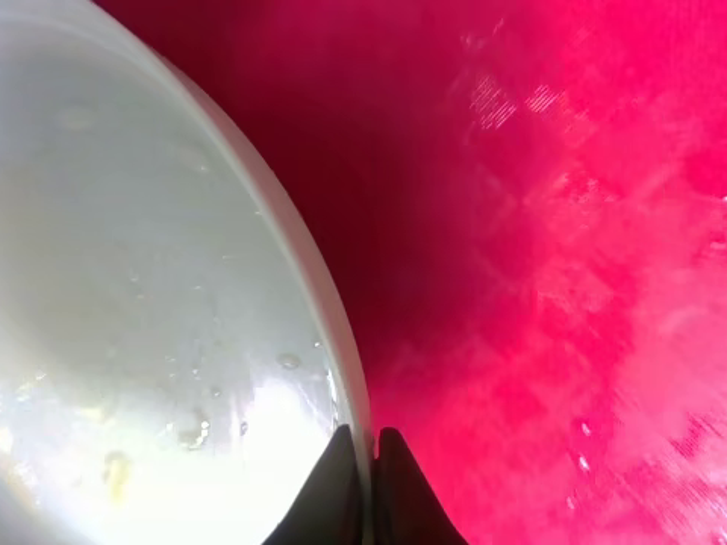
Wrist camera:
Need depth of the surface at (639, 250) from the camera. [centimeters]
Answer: I'd say 9.2 cm.
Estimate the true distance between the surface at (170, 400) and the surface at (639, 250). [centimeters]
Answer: I get 10.6 cm.
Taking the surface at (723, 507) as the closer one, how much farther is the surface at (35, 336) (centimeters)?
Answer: 2.8 cm behind.
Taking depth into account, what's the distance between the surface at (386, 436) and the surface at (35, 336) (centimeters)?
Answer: Approximately 9.8 cm.
